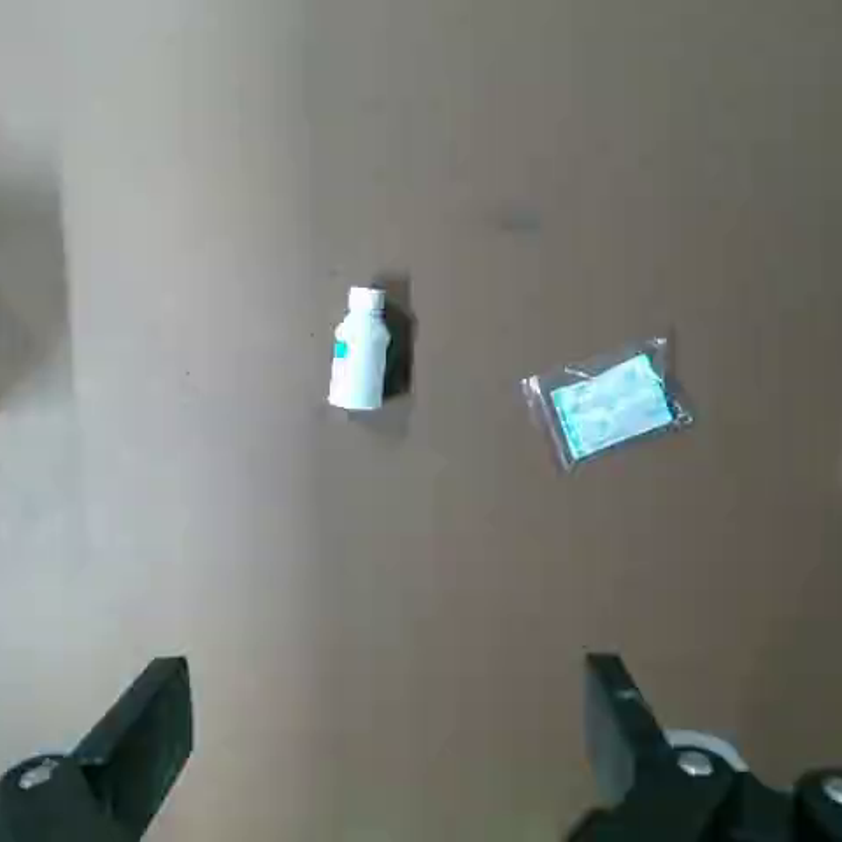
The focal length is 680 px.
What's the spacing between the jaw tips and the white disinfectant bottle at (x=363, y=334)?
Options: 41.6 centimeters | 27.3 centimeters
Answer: 41.6 centimeters
